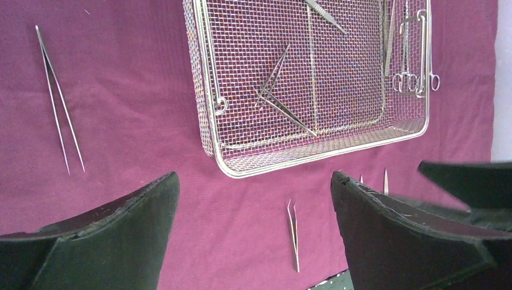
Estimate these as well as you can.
You're trying to reach the instrument located at <279, 106>. Move left or right?
right

Determine if the end effector, advanced 11 inches along its pointing direction, would still be short of the instrument located at <279, 106>.
No.

